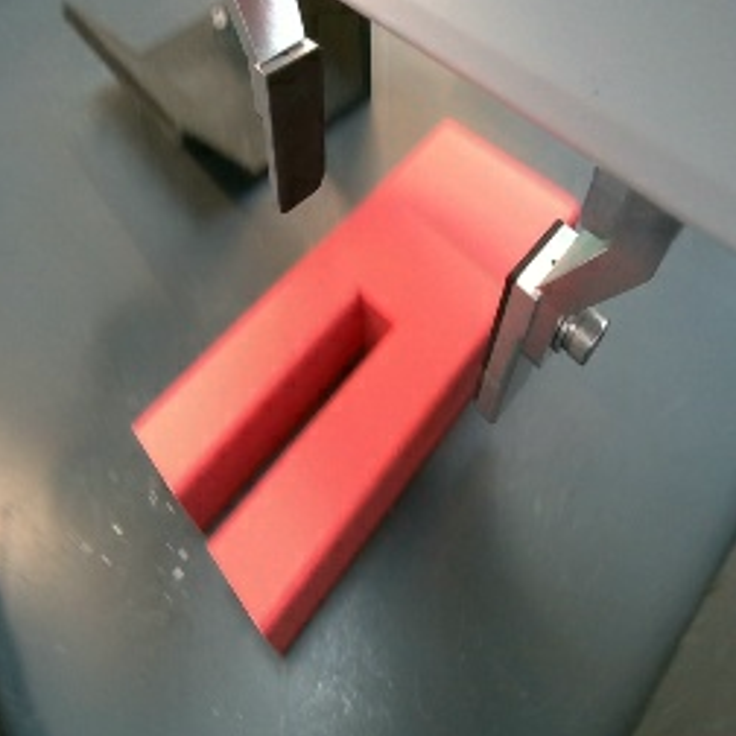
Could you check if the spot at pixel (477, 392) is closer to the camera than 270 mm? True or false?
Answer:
true
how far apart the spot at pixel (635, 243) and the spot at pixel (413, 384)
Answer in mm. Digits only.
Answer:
66
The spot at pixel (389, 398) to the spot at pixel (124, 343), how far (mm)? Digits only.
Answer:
113
